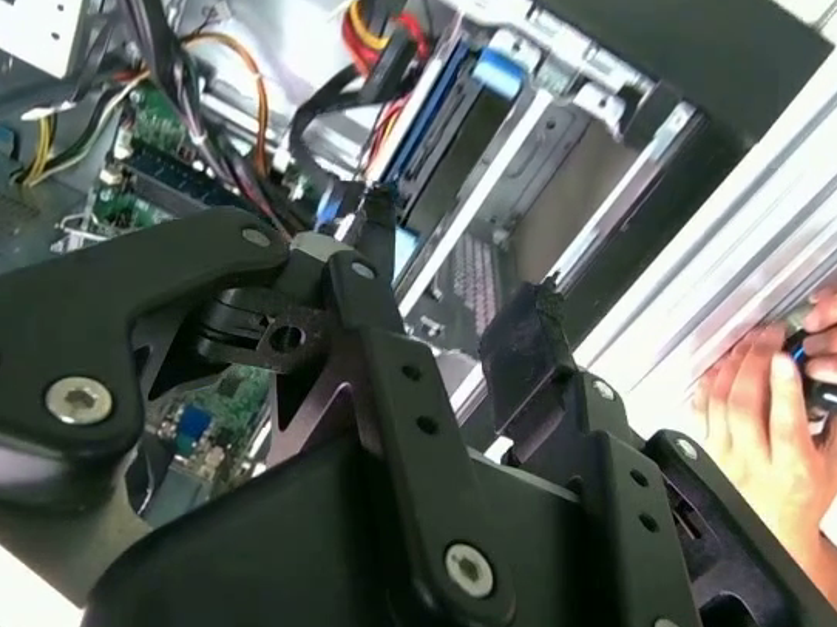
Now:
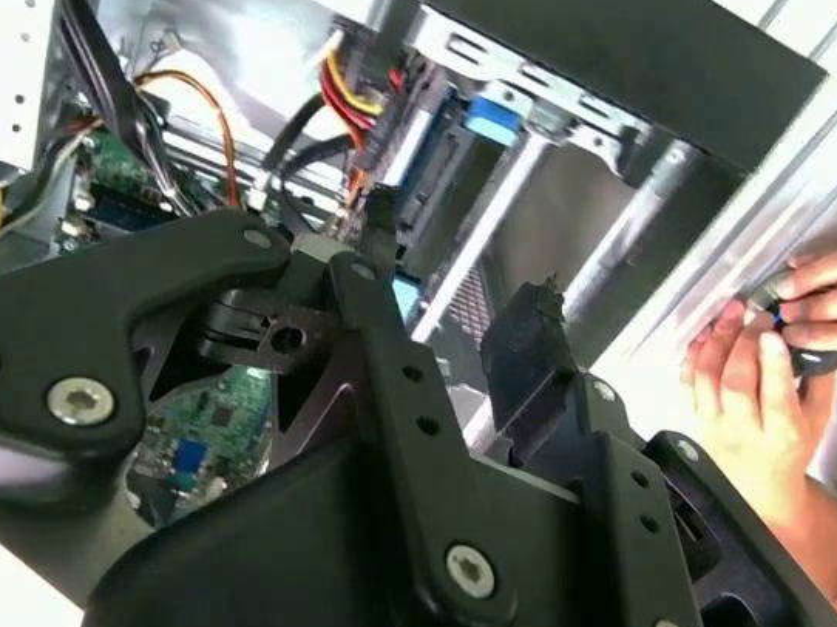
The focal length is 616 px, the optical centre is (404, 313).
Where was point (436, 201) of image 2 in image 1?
[441, 150]
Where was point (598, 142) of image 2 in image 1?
[602, 104]
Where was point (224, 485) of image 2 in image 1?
[224, 456]
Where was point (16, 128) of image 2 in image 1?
[55, 36]
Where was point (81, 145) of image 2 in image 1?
[126, 98]
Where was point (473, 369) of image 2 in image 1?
[469, 342]
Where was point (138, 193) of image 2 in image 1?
[174, 151]
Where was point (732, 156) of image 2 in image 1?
[734, 120]
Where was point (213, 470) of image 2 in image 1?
[215, 440]
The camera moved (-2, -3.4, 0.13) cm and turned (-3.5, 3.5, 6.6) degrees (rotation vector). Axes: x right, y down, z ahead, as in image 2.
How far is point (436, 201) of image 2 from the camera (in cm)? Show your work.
Same point in image 1: (441, 150)
Lens distortion: small
Corrected for the turn = (441, 150) rotated by (3.5, -3.5, -6.6) degrees = (382, 108)
Parallax in y = 108 − 201 = -93 px
Pixels from centre = 108 − 313 = -205 px
Depth = (focal length × move down − pixels from centre × move ahead) / parallax = (616 × (-3.4) − (-205) × 0.13) / (-93) = (-2094.4 − (-26.65)) / (-93) = -2067.75 / (-93) = 22.2 cm
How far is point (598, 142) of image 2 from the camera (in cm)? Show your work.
Same point in image 1: (602, 104)
Lens distortion: small
Corrected for the turn = (602, 104) rotated by (3.5, -3.5, -6.6) degrees = (538, 45)
Parallax in y = 45 − 142 = -97 px
Pixels from centre = 45 − 313 = -268 px
Depth = (focal length × move down − pixels from centre × move ahead) / parallax = (616 × (-3.4) − (-268) × 0.13) / (-97) = (-2094.4 − (-34.84)) / (-97) = -2059.56 / (-97) = 21.2 cm
